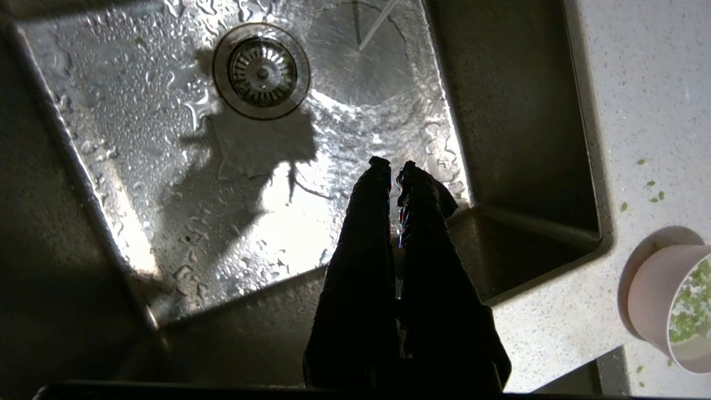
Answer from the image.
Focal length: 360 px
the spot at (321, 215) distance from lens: 49.7 cm
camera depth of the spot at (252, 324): 45.9 cm
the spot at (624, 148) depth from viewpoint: 34.8 cm
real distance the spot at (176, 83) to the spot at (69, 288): 25.0 cm
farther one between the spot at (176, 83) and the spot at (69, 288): the spot at (176, 83)
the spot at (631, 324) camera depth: 38.1 cm
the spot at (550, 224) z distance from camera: 40.3 cm
